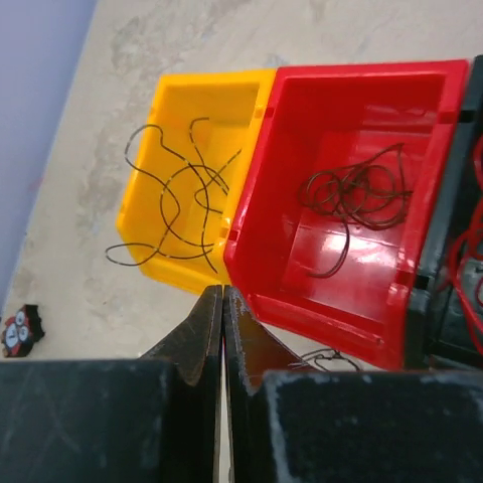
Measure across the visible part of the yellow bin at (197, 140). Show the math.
True span ≈ 18.3 cm
Opposite edges: (165, 282), (210, 74)
Apparent span = sqrt((210 - 165)^2 + (282 - 74)^2) = 213 px
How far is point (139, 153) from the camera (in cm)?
34.7
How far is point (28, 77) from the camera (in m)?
0.590
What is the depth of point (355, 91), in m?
0.258
